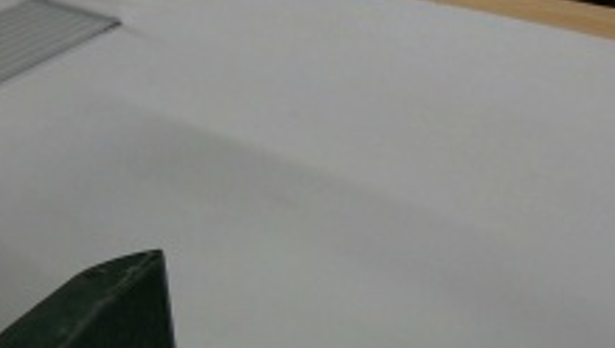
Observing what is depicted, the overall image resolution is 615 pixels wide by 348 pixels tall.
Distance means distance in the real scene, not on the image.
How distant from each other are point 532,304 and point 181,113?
213mm

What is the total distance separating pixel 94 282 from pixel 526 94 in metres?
0.285

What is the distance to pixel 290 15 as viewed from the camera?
0.431 metres

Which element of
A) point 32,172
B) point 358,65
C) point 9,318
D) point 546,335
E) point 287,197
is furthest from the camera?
point 358,65

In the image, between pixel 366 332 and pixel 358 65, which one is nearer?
pixel 366 332

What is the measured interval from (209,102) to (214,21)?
107 mm

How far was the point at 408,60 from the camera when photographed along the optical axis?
0.362 meters

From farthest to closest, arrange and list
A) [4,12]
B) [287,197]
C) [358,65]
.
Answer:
[4,12] → [358,65] → [287,197]

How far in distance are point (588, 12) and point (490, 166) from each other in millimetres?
237

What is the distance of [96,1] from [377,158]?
0.241m

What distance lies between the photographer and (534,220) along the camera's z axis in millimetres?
242

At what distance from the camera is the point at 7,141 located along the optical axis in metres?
0.340

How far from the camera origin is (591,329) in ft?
0.643

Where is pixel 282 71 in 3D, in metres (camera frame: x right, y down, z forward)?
(-0.013, -0.059, 0.368)

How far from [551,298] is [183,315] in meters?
0.135

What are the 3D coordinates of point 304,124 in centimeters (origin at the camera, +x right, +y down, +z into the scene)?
(0.0, -2.5, 32.0)

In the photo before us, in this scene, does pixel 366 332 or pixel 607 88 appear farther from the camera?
pixel 607 88

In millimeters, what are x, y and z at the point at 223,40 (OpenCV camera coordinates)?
(-51, -84, 410)

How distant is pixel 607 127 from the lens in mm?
287

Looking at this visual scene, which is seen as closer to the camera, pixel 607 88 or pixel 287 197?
pixel 287 197

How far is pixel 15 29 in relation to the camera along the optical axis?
426 millimetres

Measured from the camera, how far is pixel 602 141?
0.278 meters

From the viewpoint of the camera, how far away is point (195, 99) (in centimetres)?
35.3
